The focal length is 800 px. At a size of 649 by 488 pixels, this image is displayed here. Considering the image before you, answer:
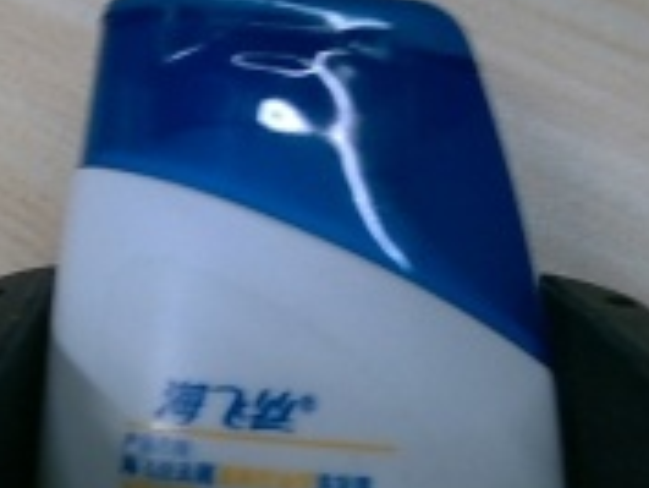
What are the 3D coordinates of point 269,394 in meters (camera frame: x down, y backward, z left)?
(0.012, -0.064, 0.005)

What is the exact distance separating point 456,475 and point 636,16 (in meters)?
0.075

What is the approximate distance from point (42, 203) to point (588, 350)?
73 millimetres

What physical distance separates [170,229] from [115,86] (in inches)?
0.64

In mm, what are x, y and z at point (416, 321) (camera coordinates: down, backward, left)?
(8, -81, -9)

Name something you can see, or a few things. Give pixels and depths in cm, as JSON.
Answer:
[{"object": "white shampoo bottle", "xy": [302, 431], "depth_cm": 7.2}]

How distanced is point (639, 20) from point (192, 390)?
9.0cm

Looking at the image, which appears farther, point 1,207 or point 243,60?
point 1,207

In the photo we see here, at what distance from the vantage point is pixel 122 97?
7.3cm

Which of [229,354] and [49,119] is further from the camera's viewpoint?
[49,119]

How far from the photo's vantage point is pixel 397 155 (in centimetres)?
7.1

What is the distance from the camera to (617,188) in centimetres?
11.7

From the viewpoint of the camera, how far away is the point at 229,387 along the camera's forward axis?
6.4 centimetres

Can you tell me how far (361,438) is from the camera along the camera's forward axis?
0.253 ft

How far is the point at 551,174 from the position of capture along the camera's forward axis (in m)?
0.117

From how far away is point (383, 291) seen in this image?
0.234 ft

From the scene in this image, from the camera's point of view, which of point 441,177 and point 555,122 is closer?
point 441,177

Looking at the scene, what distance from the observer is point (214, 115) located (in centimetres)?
7.0
